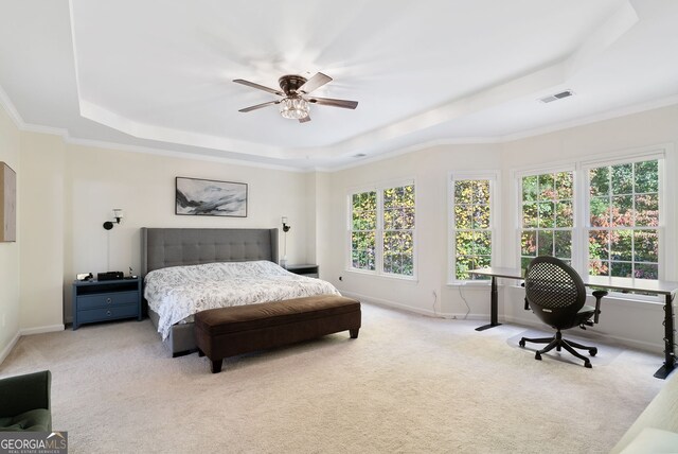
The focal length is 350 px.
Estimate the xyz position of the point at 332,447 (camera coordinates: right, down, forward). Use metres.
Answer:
(-0.04, 1.33, 2.12)

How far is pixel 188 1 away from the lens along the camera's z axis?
2.34 metres

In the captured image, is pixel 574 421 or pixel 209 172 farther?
pixel 209 172

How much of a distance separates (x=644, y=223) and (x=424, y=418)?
11.0 feet

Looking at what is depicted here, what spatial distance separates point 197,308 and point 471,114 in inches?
145

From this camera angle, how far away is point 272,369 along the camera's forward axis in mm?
3260

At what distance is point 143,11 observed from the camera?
2.42 meters

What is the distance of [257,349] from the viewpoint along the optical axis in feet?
11.3

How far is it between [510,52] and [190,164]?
4874mm

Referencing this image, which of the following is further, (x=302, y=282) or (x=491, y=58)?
(x=302, y=282)

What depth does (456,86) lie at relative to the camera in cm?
372

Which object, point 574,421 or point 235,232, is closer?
point 574,421

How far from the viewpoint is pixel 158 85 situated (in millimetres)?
3604

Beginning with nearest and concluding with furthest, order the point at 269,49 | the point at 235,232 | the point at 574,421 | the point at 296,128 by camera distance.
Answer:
the point at 574,421 < the point at 269,49 < the point at 296,128 < the point at 235,232

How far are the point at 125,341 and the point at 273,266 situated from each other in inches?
92.7

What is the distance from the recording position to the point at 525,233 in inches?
190

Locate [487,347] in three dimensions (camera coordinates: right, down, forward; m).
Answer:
(1.63, 1.32, 3.85)

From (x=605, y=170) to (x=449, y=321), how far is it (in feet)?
8.73

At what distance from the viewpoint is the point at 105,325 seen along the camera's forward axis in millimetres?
4746

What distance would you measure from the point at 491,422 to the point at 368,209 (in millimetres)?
4489

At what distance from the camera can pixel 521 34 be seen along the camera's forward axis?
8.95ft

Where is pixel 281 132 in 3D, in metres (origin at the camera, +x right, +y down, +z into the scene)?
(-0.87, -1.43, 5.31)

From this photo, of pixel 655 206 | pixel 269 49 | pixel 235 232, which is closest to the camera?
pixel 269 49
